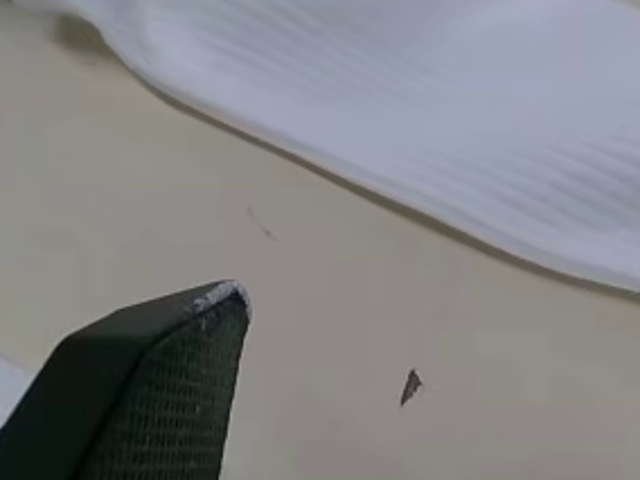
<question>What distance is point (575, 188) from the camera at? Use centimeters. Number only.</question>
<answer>19.5</answer>
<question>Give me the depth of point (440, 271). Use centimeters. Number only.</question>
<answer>18.9</answer>
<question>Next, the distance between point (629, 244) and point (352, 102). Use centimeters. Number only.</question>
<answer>7.5</answer>
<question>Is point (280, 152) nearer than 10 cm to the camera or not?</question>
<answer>No</answer>
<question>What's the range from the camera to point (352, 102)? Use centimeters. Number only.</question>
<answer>21.7</answer>
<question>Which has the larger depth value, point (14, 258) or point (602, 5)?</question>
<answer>point (602, 5)</answer>
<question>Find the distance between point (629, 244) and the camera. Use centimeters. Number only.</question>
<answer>18.6</answer>
